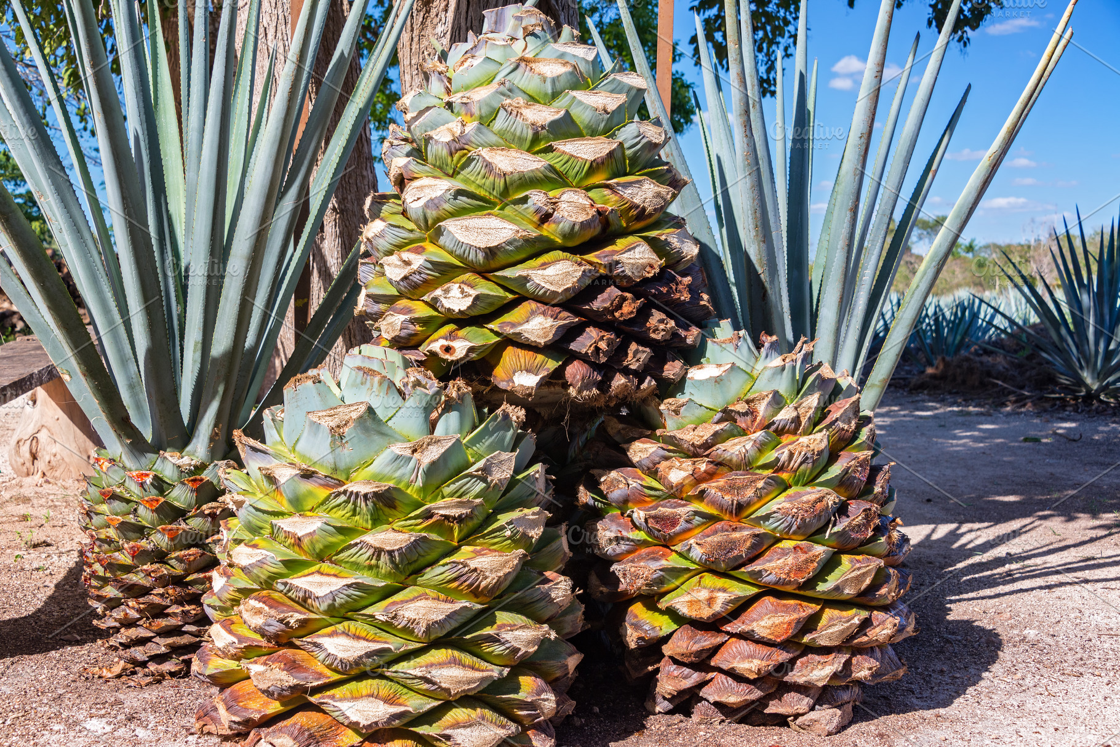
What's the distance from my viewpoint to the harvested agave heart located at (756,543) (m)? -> About 1.24 m.
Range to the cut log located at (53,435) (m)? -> About 2.60 m.
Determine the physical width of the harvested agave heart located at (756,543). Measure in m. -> About 0.51 m.
